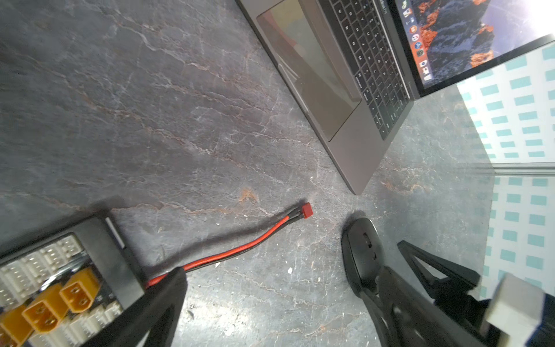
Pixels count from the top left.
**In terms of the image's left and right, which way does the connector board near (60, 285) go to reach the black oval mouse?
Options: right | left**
right

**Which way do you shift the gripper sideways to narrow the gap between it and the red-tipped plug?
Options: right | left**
right

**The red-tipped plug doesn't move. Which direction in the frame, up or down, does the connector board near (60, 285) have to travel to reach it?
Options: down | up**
up

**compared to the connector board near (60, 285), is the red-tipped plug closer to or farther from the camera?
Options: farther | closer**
farther

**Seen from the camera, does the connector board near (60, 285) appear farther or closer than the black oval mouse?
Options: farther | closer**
closer

